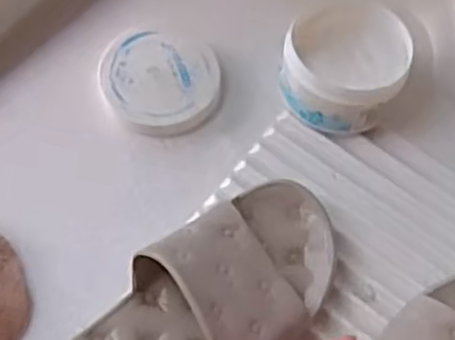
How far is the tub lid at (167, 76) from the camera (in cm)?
57.8
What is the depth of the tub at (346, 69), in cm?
57.1
